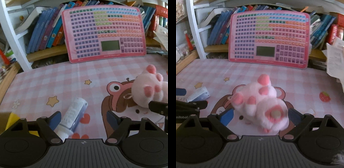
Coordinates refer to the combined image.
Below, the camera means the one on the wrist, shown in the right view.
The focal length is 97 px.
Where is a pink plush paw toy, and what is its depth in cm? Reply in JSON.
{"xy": [262, 104], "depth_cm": 15.1}
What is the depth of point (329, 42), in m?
0.30
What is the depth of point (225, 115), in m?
0.10
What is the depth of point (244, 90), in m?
0.17
